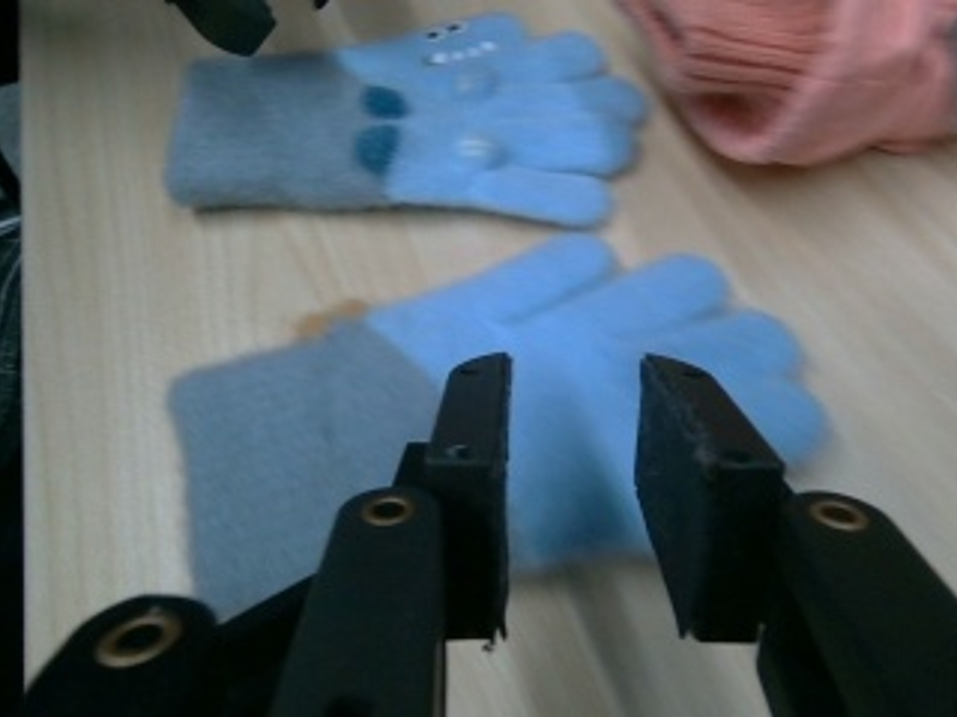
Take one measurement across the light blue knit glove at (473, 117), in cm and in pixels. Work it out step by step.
True size ≈ 13.4 cm
Opposite edges: (181, 103), (635, 125)
Size in the image = √((635 - 181)² + (125 - 103)²) = 455 px
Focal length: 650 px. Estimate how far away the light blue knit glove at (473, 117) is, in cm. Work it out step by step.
Depth = focal length · true size / size in the image = 650 · 13.4 / 455 = 19.1 cm
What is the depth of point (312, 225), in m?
0.183
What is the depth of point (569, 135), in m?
0.180
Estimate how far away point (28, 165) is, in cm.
20.9
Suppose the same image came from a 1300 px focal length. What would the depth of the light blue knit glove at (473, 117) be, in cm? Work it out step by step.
Depth = focal length · true size / size in the image = 1300 · 13.4 / 455 = 38.3 cm
